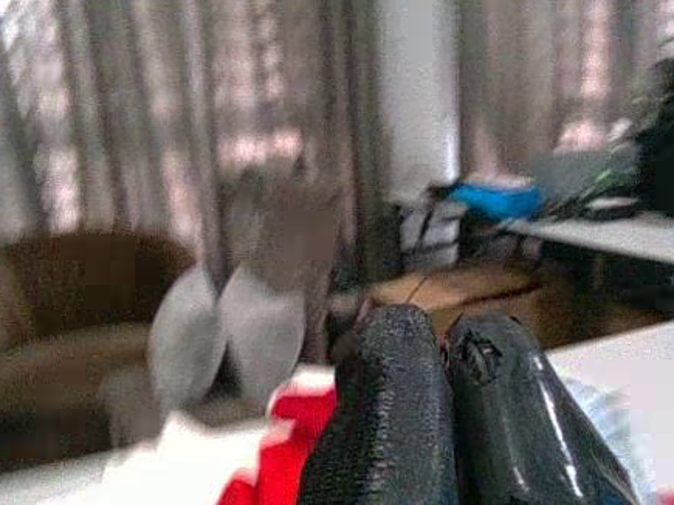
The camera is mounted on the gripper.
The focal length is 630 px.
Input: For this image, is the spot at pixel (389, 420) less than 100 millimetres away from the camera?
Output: Yes
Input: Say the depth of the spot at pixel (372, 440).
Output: Roughly 63 millimetres
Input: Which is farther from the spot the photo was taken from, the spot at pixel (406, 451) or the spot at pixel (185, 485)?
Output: The spot at pixel (185, 485)
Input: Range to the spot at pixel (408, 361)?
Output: Roughly 74 millimetres
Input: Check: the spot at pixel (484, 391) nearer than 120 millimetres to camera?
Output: Yes
